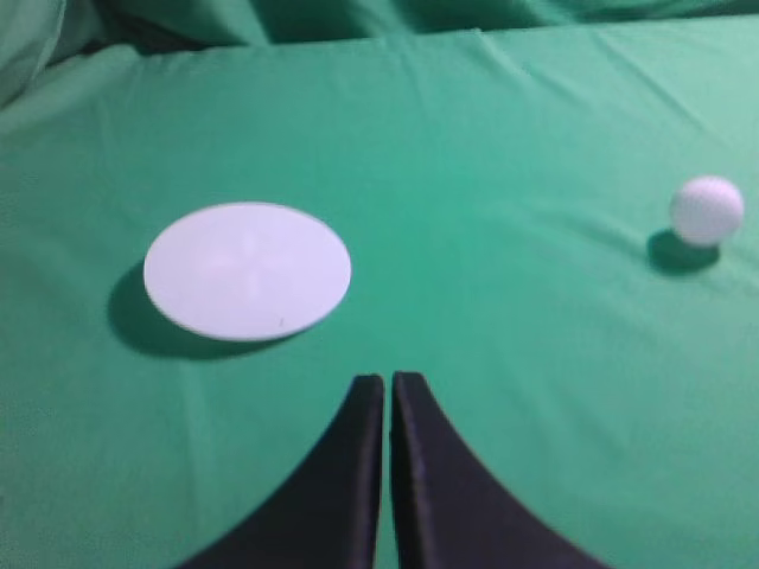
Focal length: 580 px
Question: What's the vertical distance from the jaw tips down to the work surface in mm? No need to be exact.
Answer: Approximately 127 mm

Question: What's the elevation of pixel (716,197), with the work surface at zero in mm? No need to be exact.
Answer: Approximately 42 mm

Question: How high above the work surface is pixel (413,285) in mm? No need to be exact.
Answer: Approximately 0 mm

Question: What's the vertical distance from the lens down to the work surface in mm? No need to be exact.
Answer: Approximately 228 mm

